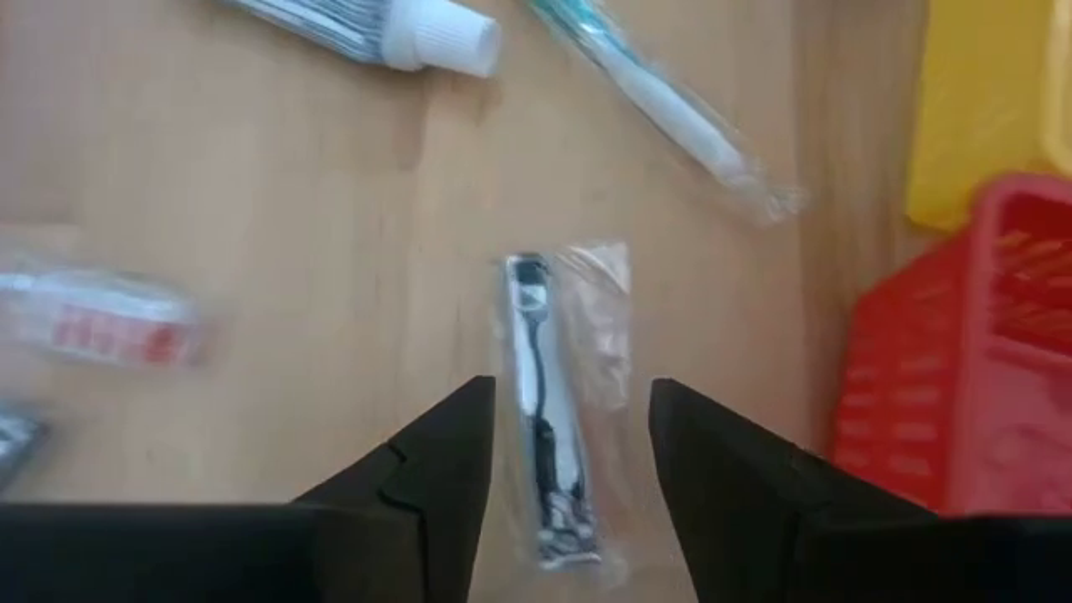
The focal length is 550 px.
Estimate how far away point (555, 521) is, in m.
0.137
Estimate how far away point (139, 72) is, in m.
0.153
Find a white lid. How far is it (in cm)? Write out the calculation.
Location: (456, 34)
Endpoints: (412, 26), (500, 47)
Size in pixels = sqrt((500 - 412)**2 + (47 - 26)**2) = 90 px
True size ~ 2.4 cm
Depth = focal length * true size / size in pixels = 550 * 2.4 / 90 = 14.7 cm
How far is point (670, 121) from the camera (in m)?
0.159
